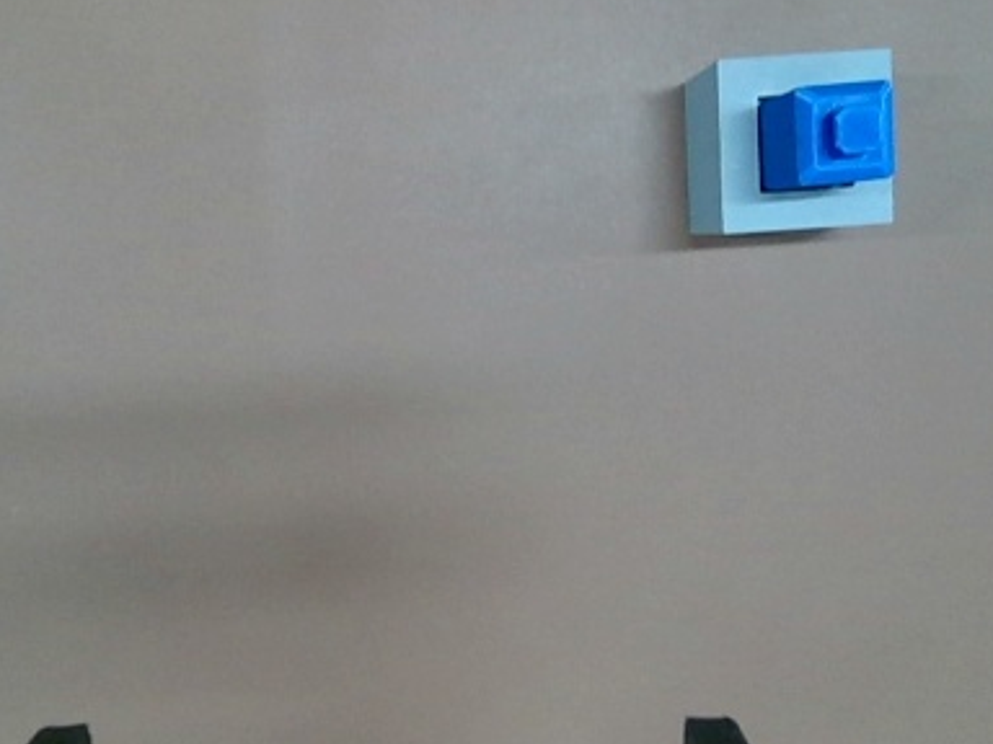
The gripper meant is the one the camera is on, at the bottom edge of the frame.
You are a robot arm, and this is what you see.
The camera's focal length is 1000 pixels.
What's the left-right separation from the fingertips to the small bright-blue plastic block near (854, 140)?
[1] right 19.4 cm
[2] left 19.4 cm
1
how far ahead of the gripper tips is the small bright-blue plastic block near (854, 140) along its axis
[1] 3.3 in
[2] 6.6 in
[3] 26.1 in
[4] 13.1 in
4
